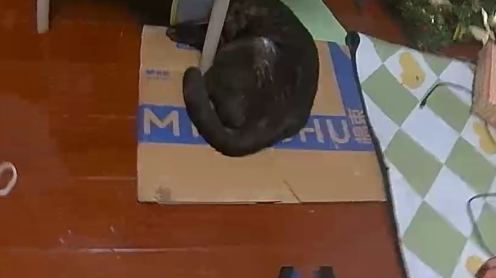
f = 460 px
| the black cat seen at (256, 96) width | 19.5 centimeters. |
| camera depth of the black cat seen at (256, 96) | 73.9 centimeters. |
